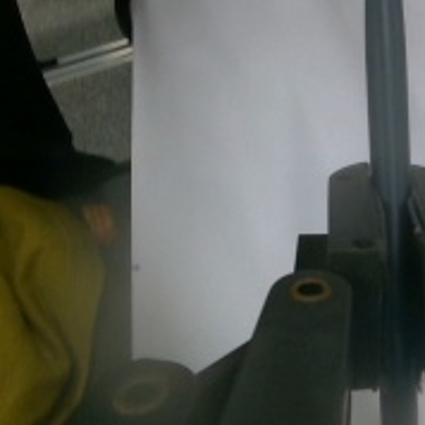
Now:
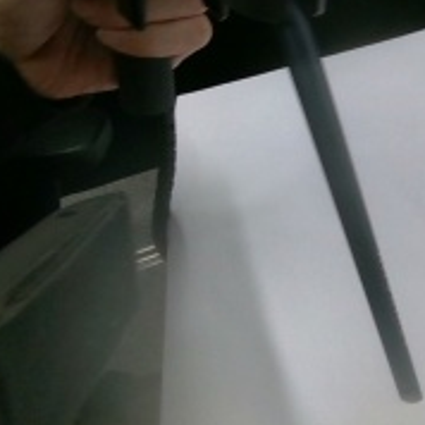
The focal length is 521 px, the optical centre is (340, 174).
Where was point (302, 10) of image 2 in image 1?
moved
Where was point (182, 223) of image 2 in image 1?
out of view
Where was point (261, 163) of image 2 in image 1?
out of view
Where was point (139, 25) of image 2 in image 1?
out of view
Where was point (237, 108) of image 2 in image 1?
out of view
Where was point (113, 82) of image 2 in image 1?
out of view
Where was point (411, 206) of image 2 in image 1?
out of view
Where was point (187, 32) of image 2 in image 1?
out of view
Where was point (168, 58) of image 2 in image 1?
out of view
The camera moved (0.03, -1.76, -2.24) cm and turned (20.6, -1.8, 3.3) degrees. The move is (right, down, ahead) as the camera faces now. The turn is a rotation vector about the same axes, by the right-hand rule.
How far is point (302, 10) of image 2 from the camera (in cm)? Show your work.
In image 1: it moved, so can't triangulate
Depth ≈ 11.7 cm
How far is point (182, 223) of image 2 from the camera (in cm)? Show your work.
In image 1: out of view, so can't triangulate
Depth ≈ 35.3 cm
